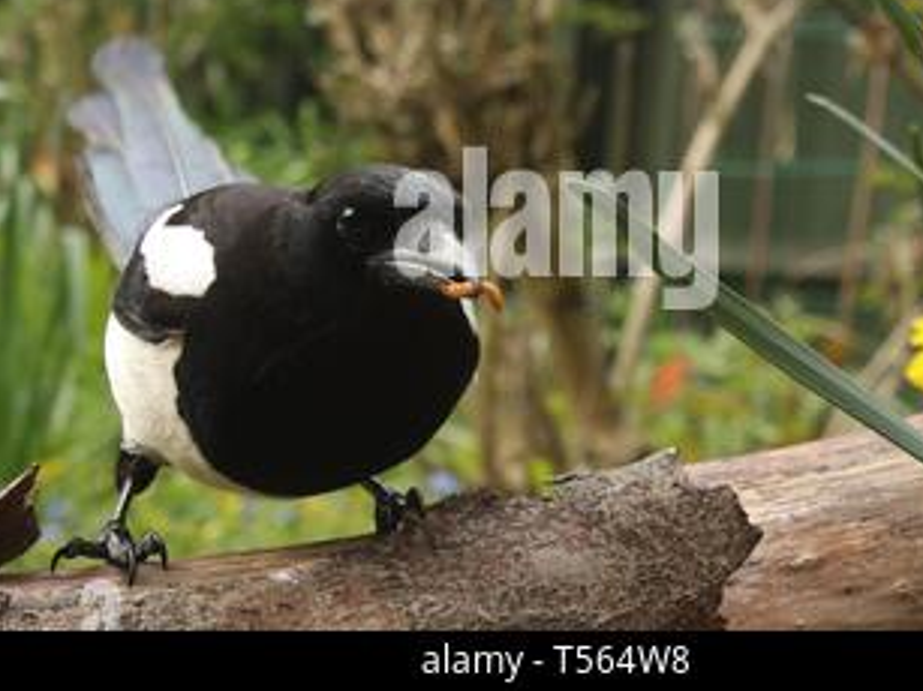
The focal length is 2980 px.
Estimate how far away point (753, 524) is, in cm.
107.0
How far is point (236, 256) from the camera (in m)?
1.037
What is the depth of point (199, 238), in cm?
106.6
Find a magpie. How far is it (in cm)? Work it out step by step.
Location: (263, 310)
Endpoints: (94, 58), (419, 509)
Size in the image = √((419 − 94)² + (509 − 58)²) = 556 px
Actual size ≈ 19.1 cm
Depth = focal length × actual size ÷ size in the image = 2980 × 19.1 ÷ 556 = 102.4 cm
